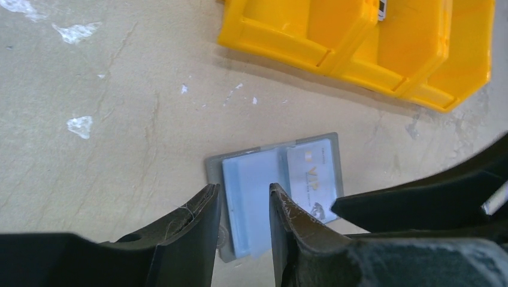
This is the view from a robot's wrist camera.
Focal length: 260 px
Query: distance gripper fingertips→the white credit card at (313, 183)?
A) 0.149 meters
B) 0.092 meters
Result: A) 0.149 meters
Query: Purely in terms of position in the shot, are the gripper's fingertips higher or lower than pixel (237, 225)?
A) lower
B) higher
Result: B) higher
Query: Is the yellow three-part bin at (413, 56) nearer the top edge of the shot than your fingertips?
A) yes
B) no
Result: A) yes
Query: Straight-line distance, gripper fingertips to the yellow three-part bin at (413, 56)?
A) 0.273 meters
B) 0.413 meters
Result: A) 0.273 meters
